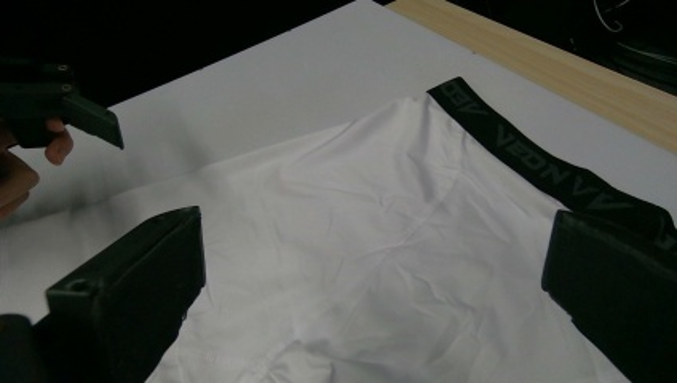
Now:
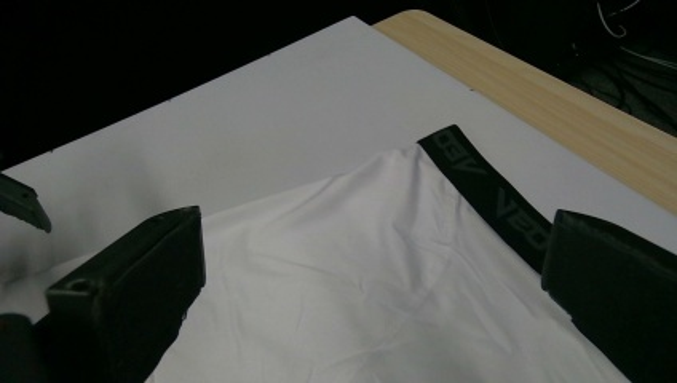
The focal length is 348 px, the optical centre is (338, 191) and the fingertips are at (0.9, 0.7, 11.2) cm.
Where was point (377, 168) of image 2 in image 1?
[392, 112]
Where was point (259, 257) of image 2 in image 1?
[291, 184]
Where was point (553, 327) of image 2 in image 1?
[545, 224]
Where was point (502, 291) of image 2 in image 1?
[502, 200]
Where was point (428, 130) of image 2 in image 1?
[436, 82]
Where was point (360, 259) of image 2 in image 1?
[379, 181]
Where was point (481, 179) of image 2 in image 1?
[483, 118]
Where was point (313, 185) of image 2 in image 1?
[336, 128]
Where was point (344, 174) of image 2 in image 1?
[362, 118]
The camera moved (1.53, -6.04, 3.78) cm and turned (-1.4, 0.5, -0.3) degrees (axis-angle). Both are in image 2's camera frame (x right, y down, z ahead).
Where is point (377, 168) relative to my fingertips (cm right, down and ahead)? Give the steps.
Same point in image 1: (392, 112)
Lens distortion: small
Corrected for the turn = (392, 112) rotated by (1.4, -0.5, 0.3) degrees = (390, 103)
Disparity in y = 103 - 168 = -65 px
Pixels from centre = 103 - 191 = -88 px
Depth = (focal length * move down - pixels from centre * move ahead) / disparity = (348 * (-6.04) - (-88) * 3.78) / (-65) = (-2101.92 - (-332.64)) / (-65) = -1769.28 / (-65) = 27.2 cm
Right of the camera = (x - centre x) * depth / focal length = (377 - 338) * 27.2 / 348 = 3.0 cm
Down from the camera = (y - centre y) * depth / focal length = (168 - 191) * 27.2 / 348 = -1.8 cm
From the fingertips = (right, down, depth) - fingertips = (3.0, -1.8, 27.2) - (0.9, 0.7, 11.2) = (2.1, -2.5, 16.0) cm
Between the fingers? no
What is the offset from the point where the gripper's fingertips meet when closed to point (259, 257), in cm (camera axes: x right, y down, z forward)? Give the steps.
Same point in image 1: (291, 184)
Lens distortion: small
Corrected for the turn = (291, 184) rotated by (1.4, -0.5, 0.3) degrees = (288, 175)
Disparity in y = 175 - 257 = -82 px
Pixels from centre = 175 - 191 = -16 px
Depth = (focal length * move down - pixels from centre * move ahead) / disparity = (348 * (-6.04) - (-16) * 3.78) / (-82) = (-2101.92 - (-60.48)) / (-82) = -2041.44 / (-82) = 24.9 cm
Right of the camera = (x - centre x) * depth / focal length = (259 - 338) * 24.9 / 348 = -5.7 cm
Down from the camera = (y - centre y) * depth / focal length = (257 - 191) * 24.9 / 348 = 4.7 cm
From the fingertips = (right, down, depth) - fingertips = (-5.7, 4.7, 24.9) - (0.9, 0.7, 11.2) = (-6.6, 4.0, 13.7) cm
Between the fingers? no
